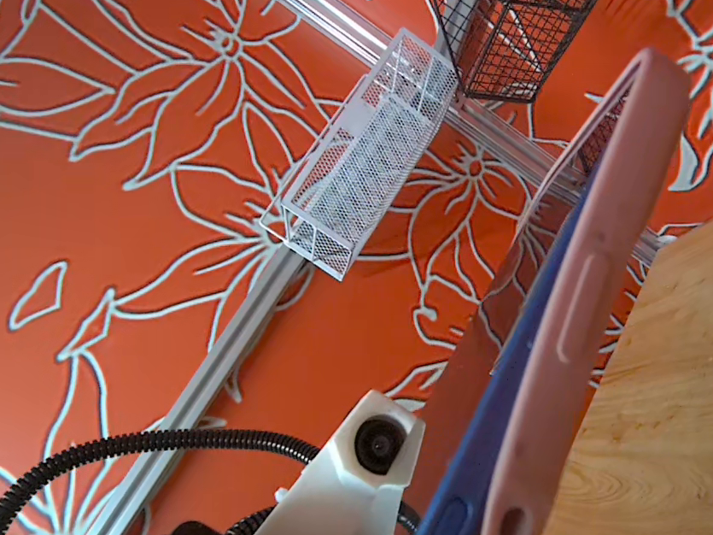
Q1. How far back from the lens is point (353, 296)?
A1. Estimated at 76.7 cm.

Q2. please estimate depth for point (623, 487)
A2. Somewhere near 51.0 cm.

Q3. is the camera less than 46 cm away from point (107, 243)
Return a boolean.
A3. False

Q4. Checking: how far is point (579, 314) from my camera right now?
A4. About 7.8 cm.

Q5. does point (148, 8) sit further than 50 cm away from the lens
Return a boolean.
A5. True

